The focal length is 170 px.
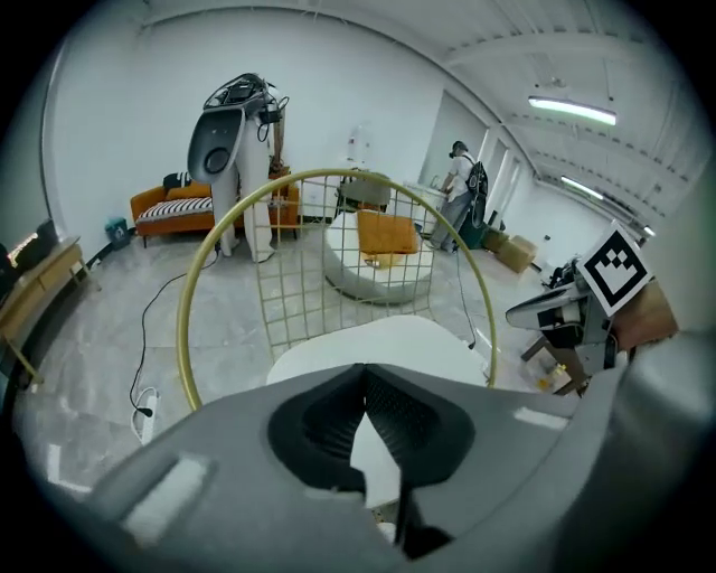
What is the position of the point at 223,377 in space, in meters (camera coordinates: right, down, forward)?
(-0.571, 0.401, 0.544)

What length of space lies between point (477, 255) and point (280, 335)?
11.083 ft

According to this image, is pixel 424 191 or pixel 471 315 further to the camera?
pixel 424 191

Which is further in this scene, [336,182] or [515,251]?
[515,251]

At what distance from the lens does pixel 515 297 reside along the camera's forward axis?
5.966 feet

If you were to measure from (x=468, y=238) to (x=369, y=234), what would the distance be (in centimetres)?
256.9

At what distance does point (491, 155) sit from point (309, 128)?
142.51 inches

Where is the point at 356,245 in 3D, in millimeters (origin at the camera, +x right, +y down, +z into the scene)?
(-20, -292, 1314)

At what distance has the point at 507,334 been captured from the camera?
1.187 metres

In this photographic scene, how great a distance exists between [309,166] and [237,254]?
54.19 inches

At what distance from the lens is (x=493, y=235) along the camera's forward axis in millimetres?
3255

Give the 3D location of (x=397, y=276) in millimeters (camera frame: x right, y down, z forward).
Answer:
(267, -39, 1144)

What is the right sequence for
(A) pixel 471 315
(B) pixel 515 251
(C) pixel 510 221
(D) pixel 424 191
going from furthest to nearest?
(C) pixel 510 221 > (B) pixel 515 251 > (D) pixel 424 191 > (A) pixel 471 315

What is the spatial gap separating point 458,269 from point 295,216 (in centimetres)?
198.9

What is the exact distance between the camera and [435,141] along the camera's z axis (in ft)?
6.843

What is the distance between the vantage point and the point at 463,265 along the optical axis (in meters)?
2.140

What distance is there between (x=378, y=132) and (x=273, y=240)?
6.263ft

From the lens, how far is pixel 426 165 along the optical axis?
230.6 centimetres

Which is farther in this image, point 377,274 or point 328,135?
point 328,135

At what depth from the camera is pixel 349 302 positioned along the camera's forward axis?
1.123m

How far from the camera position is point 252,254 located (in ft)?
4.059

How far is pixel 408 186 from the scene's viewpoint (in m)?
2.269

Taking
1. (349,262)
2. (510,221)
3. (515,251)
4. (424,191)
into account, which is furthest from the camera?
(510,221)
